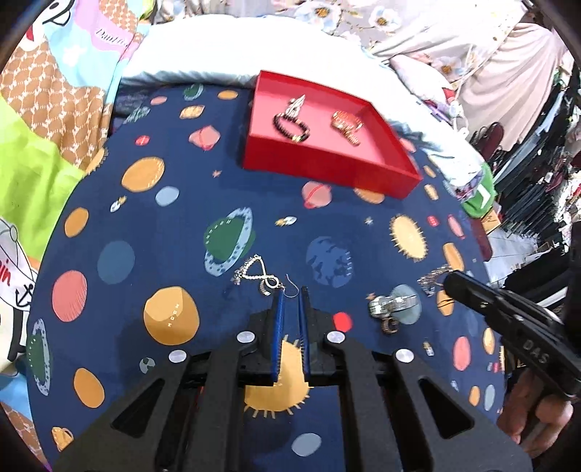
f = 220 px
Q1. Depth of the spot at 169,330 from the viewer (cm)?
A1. About 14.2 centimeters.

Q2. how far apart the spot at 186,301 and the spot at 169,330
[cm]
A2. They're about 2.9 centimeters apart.

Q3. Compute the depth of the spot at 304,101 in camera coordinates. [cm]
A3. The spot at 304,101 sits about 38.4 centimeters away.

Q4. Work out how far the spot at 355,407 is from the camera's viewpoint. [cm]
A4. Maybe 4.6 centimeters.

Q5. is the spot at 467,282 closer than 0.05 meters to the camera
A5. no

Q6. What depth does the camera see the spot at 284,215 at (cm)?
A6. Close to 23.0 centimeters.

